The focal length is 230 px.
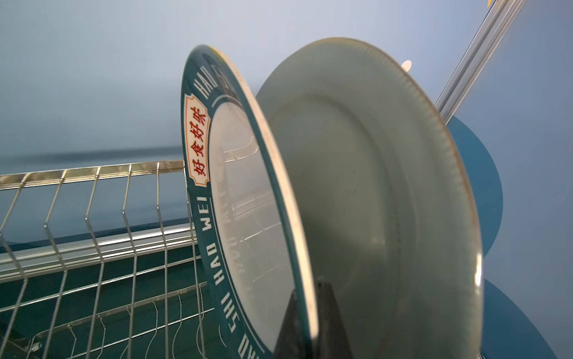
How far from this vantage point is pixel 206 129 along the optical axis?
16.9cm

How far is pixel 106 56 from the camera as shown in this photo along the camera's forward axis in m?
0.289

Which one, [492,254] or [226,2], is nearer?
[226,2]

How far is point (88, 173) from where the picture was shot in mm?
231

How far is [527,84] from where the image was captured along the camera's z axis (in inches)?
15.04

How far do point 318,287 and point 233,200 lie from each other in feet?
0.360

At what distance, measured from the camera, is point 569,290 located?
0.363 metres

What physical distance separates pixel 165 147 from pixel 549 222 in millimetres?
662

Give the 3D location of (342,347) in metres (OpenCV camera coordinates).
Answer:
(0.016, 0.043, 0.066)

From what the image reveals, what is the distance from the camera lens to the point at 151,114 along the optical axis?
0.348 meters

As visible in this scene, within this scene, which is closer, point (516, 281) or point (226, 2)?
point (226, 2)

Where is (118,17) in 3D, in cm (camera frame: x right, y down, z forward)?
(-18.9, -17.0, 26.7)

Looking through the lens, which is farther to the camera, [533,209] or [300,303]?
[533,209]

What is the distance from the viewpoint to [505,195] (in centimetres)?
42.8

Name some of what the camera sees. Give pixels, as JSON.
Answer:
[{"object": "pale green plate", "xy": [374, 198]}, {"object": "green-lettered plate", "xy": [242, 205]}]

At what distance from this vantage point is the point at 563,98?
0.341 meters

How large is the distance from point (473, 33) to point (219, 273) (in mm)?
603

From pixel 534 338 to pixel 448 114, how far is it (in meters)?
0.440
